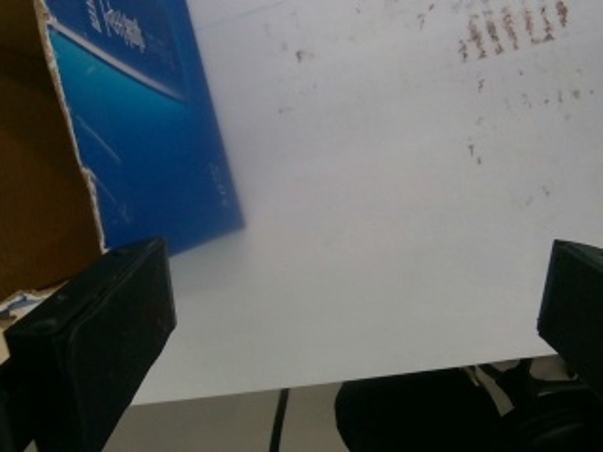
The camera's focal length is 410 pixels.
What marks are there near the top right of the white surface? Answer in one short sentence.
There are reddish-brown smudges, some of them forming a row of short stripes.

What's the camera depth reading for the box near (140, 113)? (in mm)
219

The surface at (526, 217): how much farther than the surface at (72, 53)? (in mm)
114

What depth would a depth sensor at the camera report for the spot near (385, 189)? (in mm)
308

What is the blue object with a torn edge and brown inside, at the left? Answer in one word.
Box

Please report the distance between the lens and the surface at (343, 356). (in mm)
334

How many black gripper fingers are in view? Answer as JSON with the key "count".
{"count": 2}

